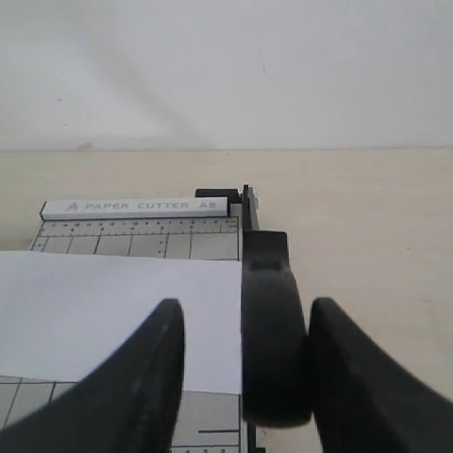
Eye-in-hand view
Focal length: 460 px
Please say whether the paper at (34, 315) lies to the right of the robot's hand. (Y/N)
N
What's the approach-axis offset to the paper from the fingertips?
0.188 meters
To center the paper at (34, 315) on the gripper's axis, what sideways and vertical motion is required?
left: 0.151 meters and down: 0.118 meters
